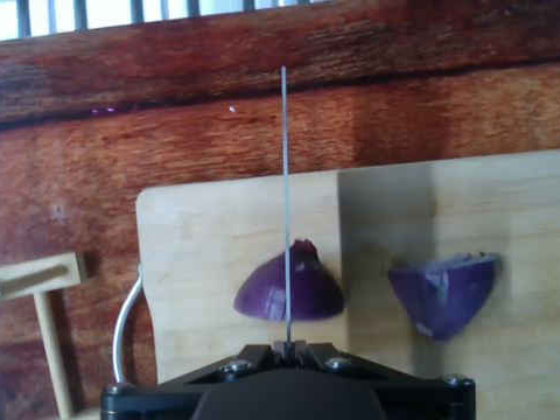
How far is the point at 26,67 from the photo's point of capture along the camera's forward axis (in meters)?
0.38

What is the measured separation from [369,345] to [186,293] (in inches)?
5.16

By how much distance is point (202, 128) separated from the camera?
0.38m

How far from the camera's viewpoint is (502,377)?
36.7cm

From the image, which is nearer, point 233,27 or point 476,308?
point 476,308

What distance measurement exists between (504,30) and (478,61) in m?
0.03

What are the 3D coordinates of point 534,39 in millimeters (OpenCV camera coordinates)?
(189, -126, 384)

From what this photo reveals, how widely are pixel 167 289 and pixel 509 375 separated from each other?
0.24 meters

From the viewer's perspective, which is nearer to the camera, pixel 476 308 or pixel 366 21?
pixel 476 308

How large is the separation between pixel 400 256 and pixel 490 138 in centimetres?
11.2

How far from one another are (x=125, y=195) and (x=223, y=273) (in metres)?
0.09

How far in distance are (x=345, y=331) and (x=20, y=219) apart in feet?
0.79

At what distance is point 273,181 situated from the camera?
0.36m

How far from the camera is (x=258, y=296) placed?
0.34 metres

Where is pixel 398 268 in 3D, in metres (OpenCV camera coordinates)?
(0.081, 0.040, 0.358)

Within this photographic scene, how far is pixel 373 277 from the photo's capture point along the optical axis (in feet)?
1.20

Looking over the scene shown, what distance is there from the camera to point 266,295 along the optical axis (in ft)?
1.12

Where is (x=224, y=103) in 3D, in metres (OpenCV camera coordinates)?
(-0.040, -0.077, 0.380)

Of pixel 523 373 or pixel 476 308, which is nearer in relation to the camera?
pixel 476 308

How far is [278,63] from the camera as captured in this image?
38.1cm

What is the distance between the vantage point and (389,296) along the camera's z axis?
0.36 m
